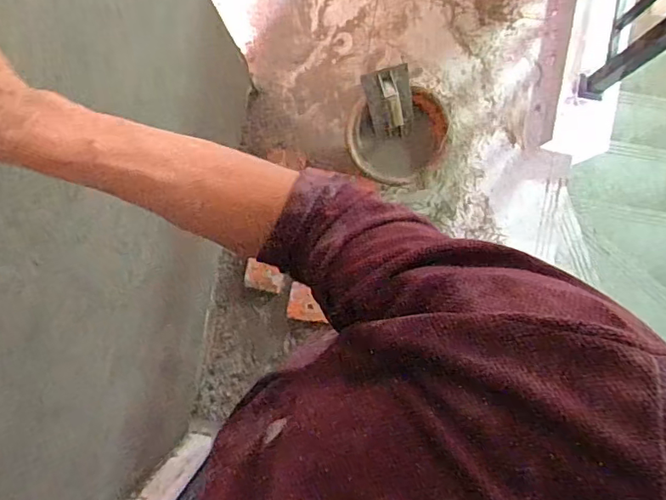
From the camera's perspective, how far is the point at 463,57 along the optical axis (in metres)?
1.352

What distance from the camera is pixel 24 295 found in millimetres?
575

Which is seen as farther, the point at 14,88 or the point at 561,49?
the point at 561,49

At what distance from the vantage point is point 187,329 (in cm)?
120.2

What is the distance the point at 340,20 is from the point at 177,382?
100.5 cm

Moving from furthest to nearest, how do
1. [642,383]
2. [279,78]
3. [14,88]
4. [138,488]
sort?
1. [279,78]
2. [138,488]
3. [14,88]
4. [642,383]

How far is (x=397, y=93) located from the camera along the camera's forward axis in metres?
1.182

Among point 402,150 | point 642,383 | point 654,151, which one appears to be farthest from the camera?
point 654,151

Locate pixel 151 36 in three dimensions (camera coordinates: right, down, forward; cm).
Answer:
(-26.5, -31.1, 75.6)

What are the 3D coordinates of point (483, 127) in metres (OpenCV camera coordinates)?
(0.397, -0.323, 1.365)

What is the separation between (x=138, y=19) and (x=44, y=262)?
35.5cm

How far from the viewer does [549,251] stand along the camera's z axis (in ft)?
4.641

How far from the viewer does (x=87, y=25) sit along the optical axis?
60.6 cm

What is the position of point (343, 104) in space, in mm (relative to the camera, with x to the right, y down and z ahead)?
(28, -387, 1378)

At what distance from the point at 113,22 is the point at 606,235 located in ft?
6.348

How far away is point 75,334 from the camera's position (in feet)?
2.281

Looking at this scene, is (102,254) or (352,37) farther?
(352,37)

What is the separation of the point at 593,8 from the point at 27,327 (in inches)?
51.81

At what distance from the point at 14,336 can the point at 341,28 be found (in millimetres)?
1130

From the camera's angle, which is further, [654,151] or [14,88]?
[654,151]

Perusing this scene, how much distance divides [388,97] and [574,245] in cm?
76.3

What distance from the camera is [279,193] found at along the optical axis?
38.4 cm

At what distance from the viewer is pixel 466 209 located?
4.500 ft
